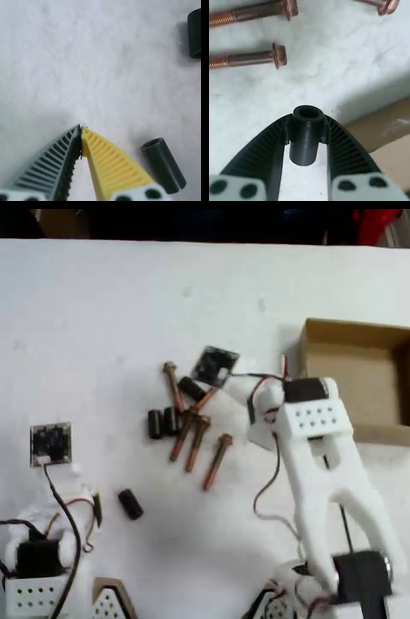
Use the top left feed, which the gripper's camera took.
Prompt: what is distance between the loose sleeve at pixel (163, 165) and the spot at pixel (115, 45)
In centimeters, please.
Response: Best guess: 9.7 cm.

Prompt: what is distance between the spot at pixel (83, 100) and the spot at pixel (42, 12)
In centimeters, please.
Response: Best guess: 8.0 cm.

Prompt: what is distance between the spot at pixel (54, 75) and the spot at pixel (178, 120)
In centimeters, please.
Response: Best guess: 10.3 cm.

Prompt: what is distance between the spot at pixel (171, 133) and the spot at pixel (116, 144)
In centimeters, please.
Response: Best guess: 4.3 cm.

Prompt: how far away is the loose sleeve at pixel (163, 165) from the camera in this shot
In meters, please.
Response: Maybe 0.129 m.

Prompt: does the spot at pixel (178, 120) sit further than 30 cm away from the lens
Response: no

